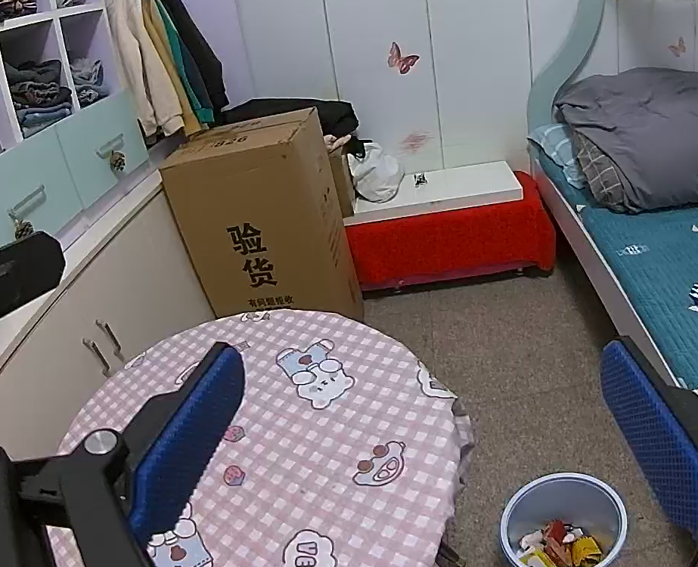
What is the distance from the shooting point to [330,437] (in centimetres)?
53.9

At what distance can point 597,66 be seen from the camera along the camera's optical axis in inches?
61.77

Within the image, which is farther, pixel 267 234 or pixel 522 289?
pixel 522 289

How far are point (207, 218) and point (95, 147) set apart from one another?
1.325 ft

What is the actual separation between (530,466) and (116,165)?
4.689 feet

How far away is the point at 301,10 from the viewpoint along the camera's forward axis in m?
1.61

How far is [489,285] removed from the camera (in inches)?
72.15

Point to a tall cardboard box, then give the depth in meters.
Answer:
[265, 218], 1.333 meters

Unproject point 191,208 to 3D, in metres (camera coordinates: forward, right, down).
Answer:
(1.335, -0.476, -0.210)

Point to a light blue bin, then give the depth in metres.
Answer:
(562,535), 0.857 metres

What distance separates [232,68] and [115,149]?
2.325 feet

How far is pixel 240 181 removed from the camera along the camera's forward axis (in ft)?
4.15

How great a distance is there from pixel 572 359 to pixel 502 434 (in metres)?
0.38

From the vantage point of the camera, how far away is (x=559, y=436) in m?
1.19

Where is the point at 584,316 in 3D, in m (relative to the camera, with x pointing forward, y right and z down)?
(1.544, 0.843, 0.140)

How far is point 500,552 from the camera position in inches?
37.94

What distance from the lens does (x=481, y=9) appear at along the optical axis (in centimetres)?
152.8

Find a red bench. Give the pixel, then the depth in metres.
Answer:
(451,233), 1.695 metres

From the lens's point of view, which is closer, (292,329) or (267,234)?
(292,329)

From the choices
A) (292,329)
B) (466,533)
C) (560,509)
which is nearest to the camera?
(292,329)
